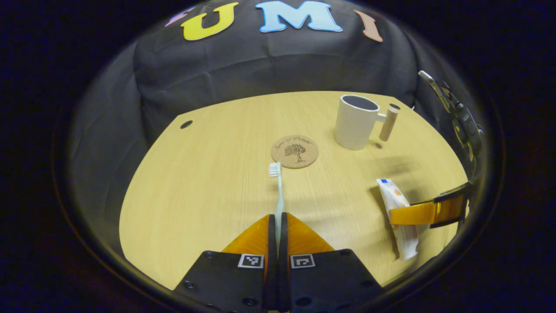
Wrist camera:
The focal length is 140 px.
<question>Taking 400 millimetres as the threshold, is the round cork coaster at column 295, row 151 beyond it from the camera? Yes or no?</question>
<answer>No.</answer>
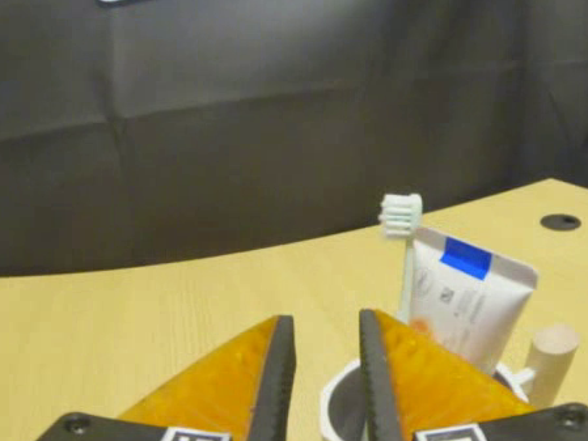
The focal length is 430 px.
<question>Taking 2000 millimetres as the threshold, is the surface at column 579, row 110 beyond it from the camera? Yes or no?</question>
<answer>No.</answer>
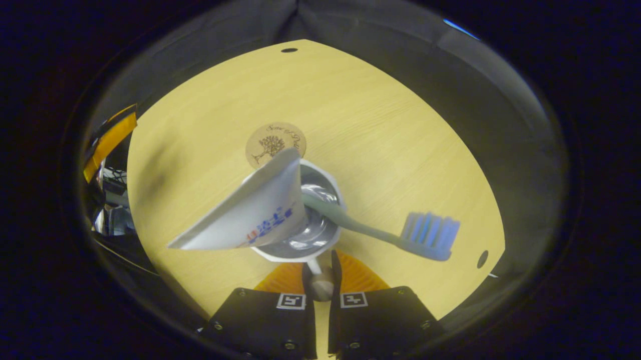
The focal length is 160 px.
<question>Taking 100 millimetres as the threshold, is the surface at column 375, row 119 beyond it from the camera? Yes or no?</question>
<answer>Yes.</answer>
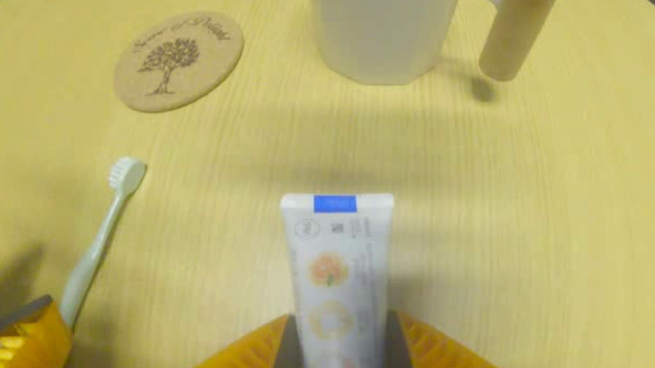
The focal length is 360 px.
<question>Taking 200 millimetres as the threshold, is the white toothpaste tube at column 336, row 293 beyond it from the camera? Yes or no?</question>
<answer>No.</answer>
